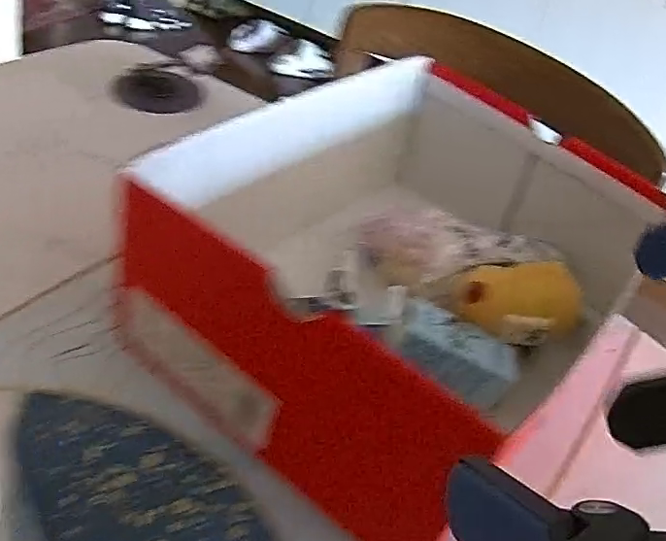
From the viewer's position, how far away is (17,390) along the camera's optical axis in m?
0.346

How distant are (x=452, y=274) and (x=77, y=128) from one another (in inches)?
12.51

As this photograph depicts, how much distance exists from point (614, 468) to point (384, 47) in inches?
25.17

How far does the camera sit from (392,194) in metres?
0.565

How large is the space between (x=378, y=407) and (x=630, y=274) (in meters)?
0.278

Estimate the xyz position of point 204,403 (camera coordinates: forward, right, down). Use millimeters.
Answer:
(361, -64, 67)

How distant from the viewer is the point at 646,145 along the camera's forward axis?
76.4cm

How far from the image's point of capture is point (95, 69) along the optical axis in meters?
0.632

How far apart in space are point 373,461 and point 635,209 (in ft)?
0.902

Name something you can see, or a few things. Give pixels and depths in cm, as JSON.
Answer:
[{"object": "red cardboard box", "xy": [213, 275], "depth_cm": 31.5}, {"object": "pink packet", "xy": [416, 236], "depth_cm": 45.0}, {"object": "yellow plush toy", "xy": [523, 299], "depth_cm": 40.2}, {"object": "light blue carton", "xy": [455, 353], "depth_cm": 38.2}, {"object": "dark blue patterned mat", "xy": [154, 527], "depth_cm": 30.8}]

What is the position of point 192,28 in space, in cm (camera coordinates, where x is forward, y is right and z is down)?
(260.7, -50.7, -91.2)

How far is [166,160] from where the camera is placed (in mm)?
349

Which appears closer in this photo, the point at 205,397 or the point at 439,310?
the point at 205,397

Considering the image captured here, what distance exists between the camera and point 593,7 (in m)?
1.808

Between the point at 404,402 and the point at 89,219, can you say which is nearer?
the point at 404,402

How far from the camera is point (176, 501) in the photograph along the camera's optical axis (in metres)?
0.323

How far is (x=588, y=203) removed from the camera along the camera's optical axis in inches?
18.96

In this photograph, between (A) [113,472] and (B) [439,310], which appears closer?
(A) [113,472]
